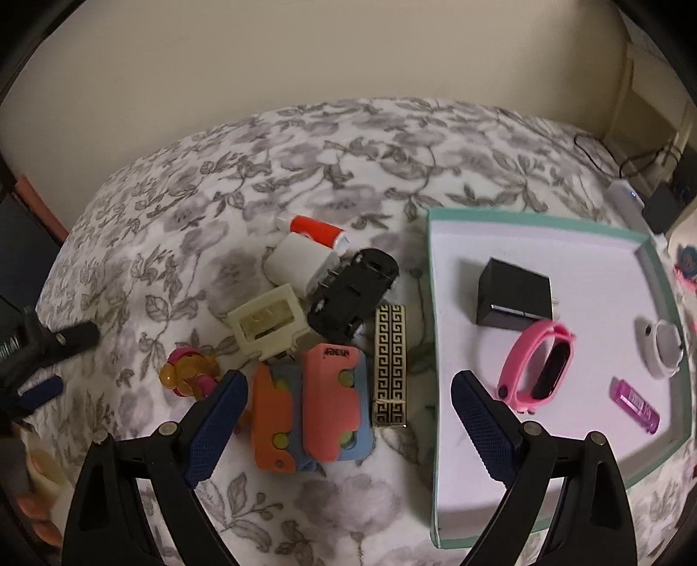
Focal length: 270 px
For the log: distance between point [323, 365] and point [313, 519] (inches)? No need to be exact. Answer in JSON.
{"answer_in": 4}
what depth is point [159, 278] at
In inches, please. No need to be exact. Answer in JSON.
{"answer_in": 10}
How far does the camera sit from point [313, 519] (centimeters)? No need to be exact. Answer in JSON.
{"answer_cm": 13}
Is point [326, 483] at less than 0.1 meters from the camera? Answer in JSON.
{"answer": false}
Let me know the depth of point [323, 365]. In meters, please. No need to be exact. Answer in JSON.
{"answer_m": 0.15}
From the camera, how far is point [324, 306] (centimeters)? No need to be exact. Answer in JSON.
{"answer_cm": 17}
